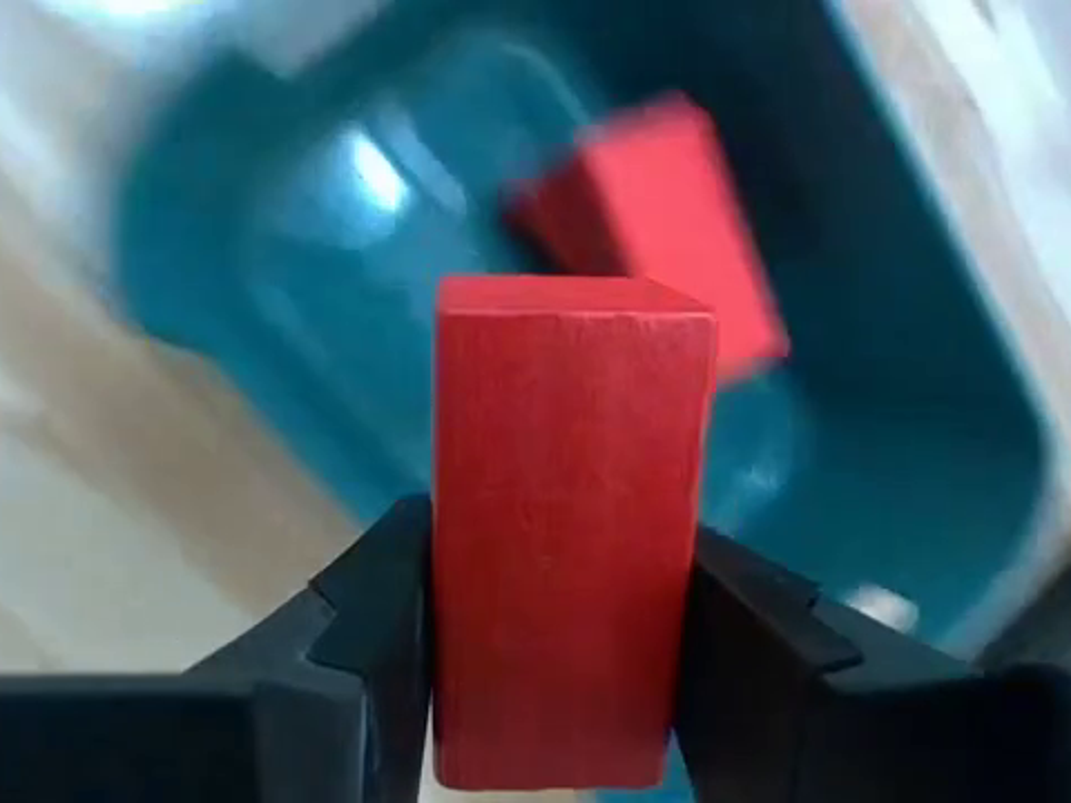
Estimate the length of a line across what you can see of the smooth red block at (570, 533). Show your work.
Physical size ≈ 2.8 cm
Edges: (433, 531), (691, 535)
Size in the image = sqrt((691 - 433)^2 + (535 - 531)^2) = 258 px
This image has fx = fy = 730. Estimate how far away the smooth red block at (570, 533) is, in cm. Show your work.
Depth = focal length * physical size / size in the image = 730 * 2.8 / 258 = 7.9 cm
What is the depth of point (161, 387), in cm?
19.4
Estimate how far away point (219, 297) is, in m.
0.194
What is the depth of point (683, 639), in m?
0.083
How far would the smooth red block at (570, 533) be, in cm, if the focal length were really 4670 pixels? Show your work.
Depth = focal length * physical size / size in the image = 4670 * 2.8 / 258 = 50.7 cm
